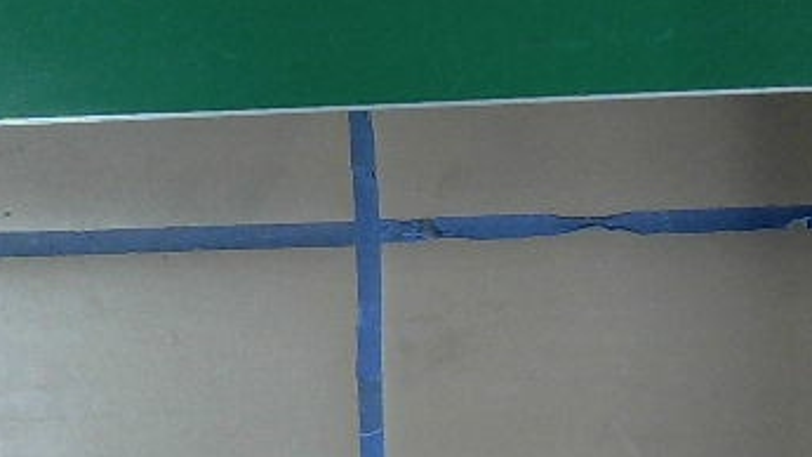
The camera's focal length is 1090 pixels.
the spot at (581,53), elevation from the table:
7.1 centimeters
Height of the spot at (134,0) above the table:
7.0 centimeters
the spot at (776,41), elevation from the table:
7.2 centimeters
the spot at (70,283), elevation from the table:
0.0 centimeters
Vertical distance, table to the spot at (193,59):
7.0 centimeters
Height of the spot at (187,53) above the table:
7.0 centimeters
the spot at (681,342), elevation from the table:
0.0 centimeters
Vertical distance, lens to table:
45.0 centimeters
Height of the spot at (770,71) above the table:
7.2 centimeters
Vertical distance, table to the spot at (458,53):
7.1 centimeters
